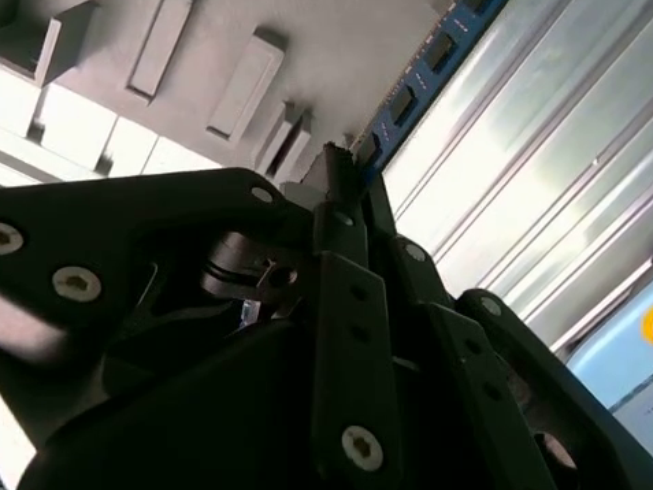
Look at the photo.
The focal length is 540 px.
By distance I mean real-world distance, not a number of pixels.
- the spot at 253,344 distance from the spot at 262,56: 20.1 cm
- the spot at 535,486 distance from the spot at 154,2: 24.0 cm
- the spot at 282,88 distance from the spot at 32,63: 11.6 cm
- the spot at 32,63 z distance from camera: 23.4 cm
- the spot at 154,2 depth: 23.7 cm
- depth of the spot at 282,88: 27.2 cm
